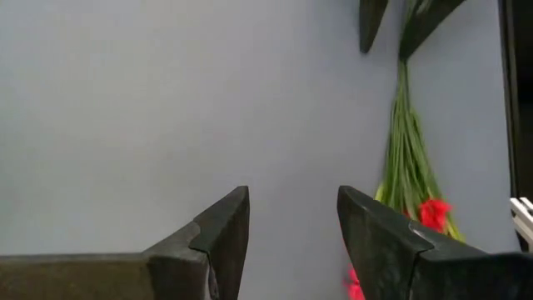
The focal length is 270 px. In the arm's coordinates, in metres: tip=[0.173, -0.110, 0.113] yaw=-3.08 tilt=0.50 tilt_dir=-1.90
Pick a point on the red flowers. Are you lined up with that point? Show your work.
Red flowers: pixel (410, 179)
Spot straight below the gripper: (255, 191)
Offset right in the picture ≈ 0.132 m
Offset up in the picture ≈ 0.010 m
Picture right, in the arm's axes = (cos(yaw), sin(yaw)) = (cos(-3.08), sin(-3.08)) = (-0.998, -0.062)
Picture up, in the arm's axes = (-sin(yaw), cos(yaw)) = (0.062, -0.998)
Move = offset right * picture right + offset up * picture up = 0.132 * (-0.998, -0.062) + 0.010 * (0.062, -0.998) = (-0.131, -0.018) m
Target = tip + move = (0.173, -0.110) + (-0.131, -0.018) = (0.042, -0.128) m
Length of the move = sqrt((-0.131)^2 + (-0.018)^2) = 0.132 m
Lined up (within 0.02 m)? 0.132 >= 0.02, so no
